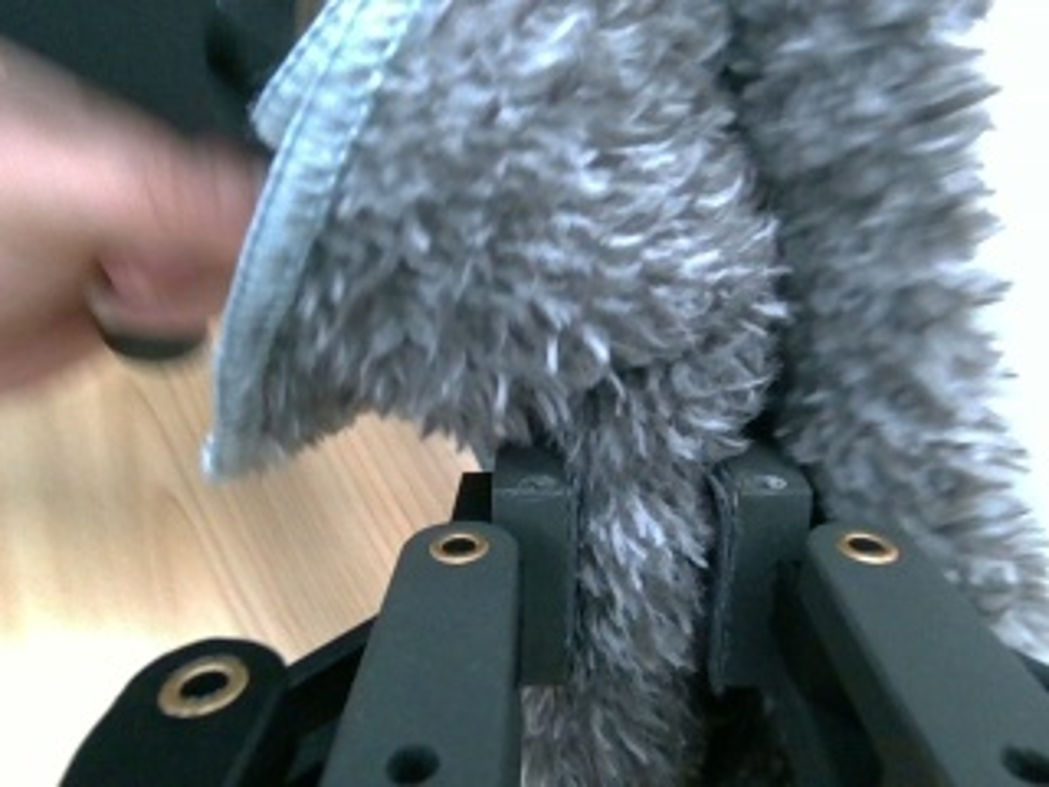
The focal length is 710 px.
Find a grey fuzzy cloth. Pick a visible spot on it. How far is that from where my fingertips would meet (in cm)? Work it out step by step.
Where the fingertips would meet: at (618, 447), depth ≈ 11.2 cm
Grey fuzzy cloth: at (617, 204), depth ≈ 7.7 cm
Ahead = object depth − fingertip depth = 7.7 − 11.2 = -3.5 cm
Right of the fingertips ≈ -0.3 cm
Down from the fingertips ≈ -2.9 cm
Total distance = √(ahead² + right² + down²) = √((-3.5)² + (-0.3)² + (-2.9)²) = 4.6 cm
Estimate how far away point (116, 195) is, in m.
0.11
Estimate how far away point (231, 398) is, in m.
0.09
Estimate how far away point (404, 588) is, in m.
0.07
